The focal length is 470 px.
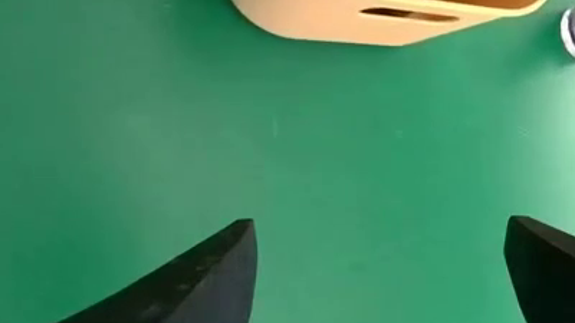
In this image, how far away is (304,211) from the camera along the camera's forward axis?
0.752ft

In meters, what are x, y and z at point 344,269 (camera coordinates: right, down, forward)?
(0.029, 0.054, 0.234)

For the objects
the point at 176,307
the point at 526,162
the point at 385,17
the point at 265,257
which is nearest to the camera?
the point at 176,307

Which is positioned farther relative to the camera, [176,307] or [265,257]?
[265,257]

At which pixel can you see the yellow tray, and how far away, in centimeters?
[304, 7], 18.4 centimeters

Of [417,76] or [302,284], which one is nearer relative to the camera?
[302,284]

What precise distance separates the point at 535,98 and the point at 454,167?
0.092 m

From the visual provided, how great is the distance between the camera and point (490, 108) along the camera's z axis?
0.288m

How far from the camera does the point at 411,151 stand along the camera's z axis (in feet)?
0.850

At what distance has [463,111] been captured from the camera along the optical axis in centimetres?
27.8

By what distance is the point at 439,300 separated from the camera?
10.04 inches

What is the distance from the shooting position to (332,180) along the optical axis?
23.7 cm

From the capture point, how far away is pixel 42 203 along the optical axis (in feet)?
0.618

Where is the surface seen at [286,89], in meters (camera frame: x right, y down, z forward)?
(0.000, -0.036, 0.233)

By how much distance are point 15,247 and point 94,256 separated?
2.7 centimetres

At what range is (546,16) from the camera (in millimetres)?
320

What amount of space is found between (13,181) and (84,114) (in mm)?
36

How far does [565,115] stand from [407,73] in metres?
0.142
